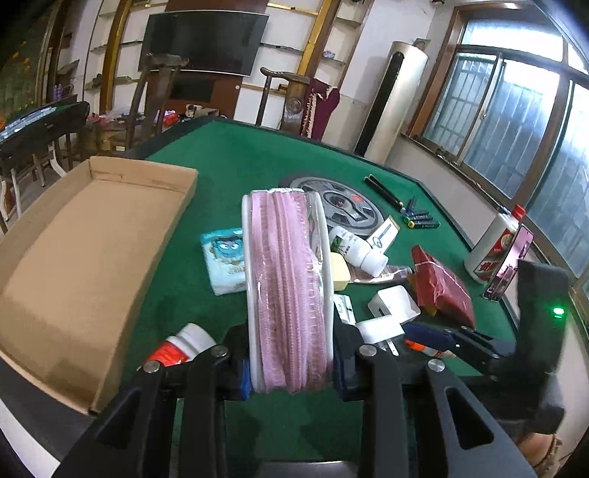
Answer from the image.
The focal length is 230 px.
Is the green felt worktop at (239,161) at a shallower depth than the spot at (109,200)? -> No.
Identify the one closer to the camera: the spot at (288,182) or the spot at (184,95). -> The spot at (288,182), by the look of it.
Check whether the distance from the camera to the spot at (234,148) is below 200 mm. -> No.
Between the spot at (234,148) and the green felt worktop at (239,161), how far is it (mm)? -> Around 76 mm, point to point.
